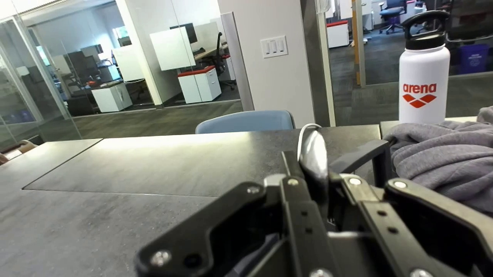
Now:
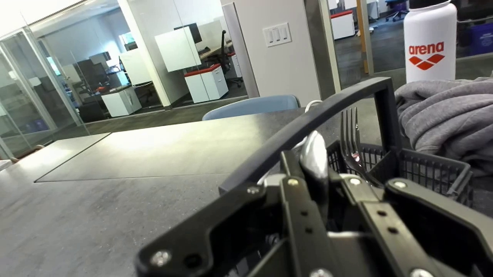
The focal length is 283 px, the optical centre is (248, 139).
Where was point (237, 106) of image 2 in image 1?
[231, 118]
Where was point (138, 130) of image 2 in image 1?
[130, 138]
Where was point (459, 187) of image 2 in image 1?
hidden
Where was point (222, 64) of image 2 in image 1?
[216, 66]
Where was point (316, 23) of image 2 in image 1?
[312, 39]
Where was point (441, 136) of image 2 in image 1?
[431, 184]
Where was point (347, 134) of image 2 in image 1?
hidden
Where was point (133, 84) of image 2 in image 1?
[125, 81]
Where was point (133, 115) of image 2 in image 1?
[123, 112]
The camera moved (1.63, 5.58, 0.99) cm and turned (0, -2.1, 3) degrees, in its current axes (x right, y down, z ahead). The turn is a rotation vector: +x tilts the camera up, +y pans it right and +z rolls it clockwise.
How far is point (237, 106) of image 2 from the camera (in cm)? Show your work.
Same point in image 1: (231, 118)
Lens distortion: small
With the camera's turn undone = (231, 118) rotated by (0, 2.1, -3) degrees = (240, 119)
Parallax in y = 119 − 106 = 13 px
Pixels from centre = 119 − 139 = -20 px
Depth = (focal length × move down − pixels from centre × move ahead) ÷ parallax = (283 × 5.58 − (-20) × 0.99) ÷ 13 = (1579.14 − (-19.8)) ÷ 13 = 1598.94 ÷ 13 = 123.0 cm
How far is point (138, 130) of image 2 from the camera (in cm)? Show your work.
Same point in image 1: (130, 138)
Lens distortion: small
With the camera's turn undone = (130, 138) rotated by (0, 2.1, -3) degrees = (142, 144)
Parallax in y = 144 − 130 = 14 px
Pixels from centre = 144 − 139 = 5 px
Depth = (focal length × move down − pixels from centre × move ahead) ÷ parallax = (283 × 5.58 − 5 × 0.99) ÷ 14 = (1579.14 − 4.95) ÷ 14 = 1574.19 ÷ 14 = 112.4 cm
